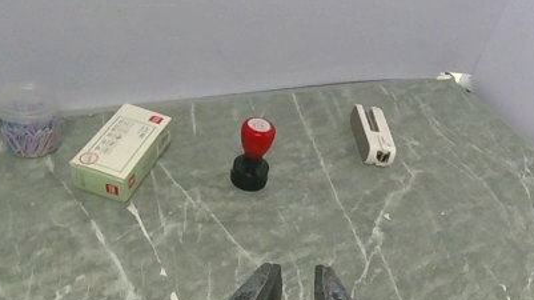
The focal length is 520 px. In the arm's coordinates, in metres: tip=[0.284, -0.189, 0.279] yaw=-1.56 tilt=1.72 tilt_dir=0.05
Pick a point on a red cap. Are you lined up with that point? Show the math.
Red cap: at (259, 131)
Where the gripper would land if lowered straight down: below the image
Gap right in the image ≈ -0.022 m
Gap up in the image ≈ 0.351 m
Image right, in the arm's axes = (cos(yaw), sin(yaw)) = (cos(-1.56), sin(-1.56)) = (0.011, -1.000)
Image up, in the arm's axes = (-sin(yaw), cos(yaw)) = (1.000, 0.011)
Move = gap right × image right + gap up × image up = -0.022 × (0.011, -1.000) + 0.351 × (1.000, 0.011) = (0.351, 0.026) m
Goal = tip + move = (0.284, -0.189) + (0.351, 0.026) = (0.635, -0.163) m
Distance to move = √(0.351² + 0.026²) = 0.352 m
Lined up (within 0.02 m)? 0.352 ≥ 0.02, so no
